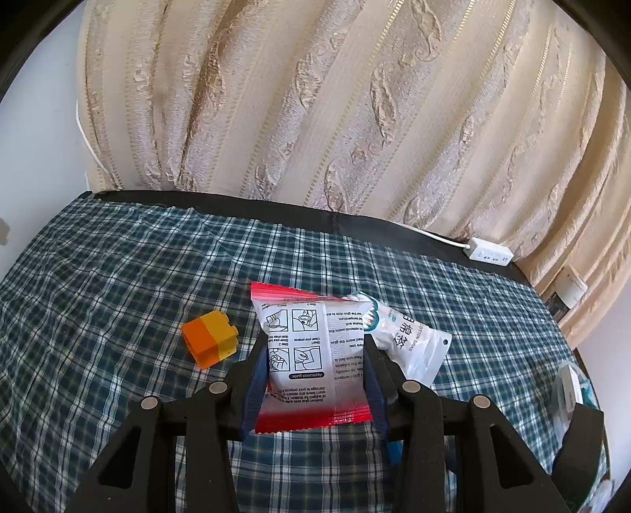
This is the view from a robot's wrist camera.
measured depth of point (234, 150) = 34.7 centimetres
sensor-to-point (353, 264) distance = 34.9 centimetres
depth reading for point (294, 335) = 11.0 centimetres
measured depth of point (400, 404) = 7.1 centimetres
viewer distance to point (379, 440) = 17.3 centimetres
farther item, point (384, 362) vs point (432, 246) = point (432, 246)
